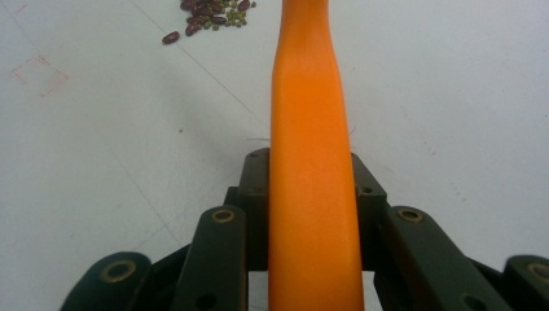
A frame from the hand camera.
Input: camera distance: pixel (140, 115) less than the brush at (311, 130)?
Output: No.
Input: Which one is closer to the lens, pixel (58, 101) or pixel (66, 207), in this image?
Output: That would be pixel (66, 207).
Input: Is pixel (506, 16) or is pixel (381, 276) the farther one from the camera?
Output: The farther one is pixel (506, 16).
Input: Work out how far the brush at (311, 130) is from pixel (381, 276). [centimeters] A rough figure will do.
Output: Around 4 cm, point to point.
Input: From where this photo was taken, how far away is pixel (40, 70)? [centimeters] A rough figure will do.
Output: About 23 cm.
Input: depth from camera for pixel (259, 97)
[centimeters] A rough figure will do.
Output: About 21 cm from the camera.
